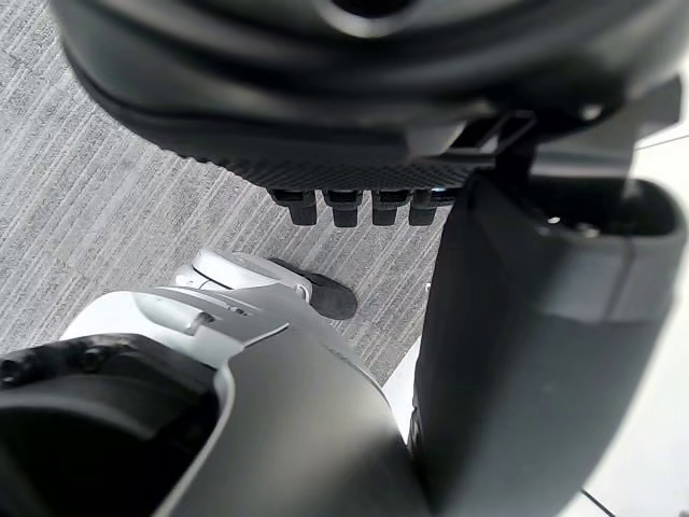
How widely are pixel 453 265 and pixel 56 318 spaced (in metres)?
0.731

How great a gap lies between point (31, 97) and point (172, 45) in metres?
0.716

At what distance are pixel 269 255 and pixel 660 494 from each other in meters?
0.567

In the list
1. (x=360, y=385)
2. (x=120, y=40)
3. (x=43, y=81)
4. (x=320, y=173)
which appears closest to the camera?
(x=120, y=40)

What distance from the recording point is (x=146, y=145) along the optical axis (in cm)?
53.7

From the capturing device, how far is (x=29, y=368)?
2.62 inches

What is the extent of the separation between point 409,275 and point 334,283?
0.149 metres

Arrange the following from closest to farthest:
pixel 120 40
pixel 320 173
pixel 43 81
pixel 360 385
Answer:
1. pixel 120 40
2. pixel 320 173
3. pixel 360 385
4. pixel 43 81

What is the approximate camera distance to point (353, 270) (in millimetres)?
612

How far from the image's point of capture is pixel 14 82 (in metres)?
0.487

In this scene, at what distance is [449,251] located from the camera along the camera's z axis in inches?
2.47

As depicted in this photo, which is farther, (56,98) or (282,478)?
(56,98)

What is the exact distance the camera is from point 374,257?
0.614m

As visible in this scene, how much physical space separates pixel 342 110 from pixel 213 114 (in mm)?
20

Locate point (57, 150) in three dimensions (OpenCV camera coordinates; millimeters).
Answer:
(-487, -201, 514)

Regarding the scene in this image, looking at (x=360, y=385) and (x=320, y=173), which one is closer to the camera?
(x=320, y=173)

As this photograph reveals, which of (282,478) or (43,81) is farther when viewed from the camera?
(43,81)

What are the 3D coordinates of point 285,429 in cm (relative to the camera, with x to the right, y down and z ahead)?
(-1.5, 3.2, 6.7)

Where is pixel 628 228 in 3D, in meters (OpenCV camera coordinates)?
(0.041, -0.007, 0.048)

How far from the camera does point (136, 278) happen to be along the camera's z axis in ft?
1.847

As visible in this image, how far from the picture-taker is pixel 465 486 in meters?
0.062

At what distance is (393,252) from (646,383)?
413 mm

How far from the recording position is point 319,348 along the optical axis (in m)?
0.112
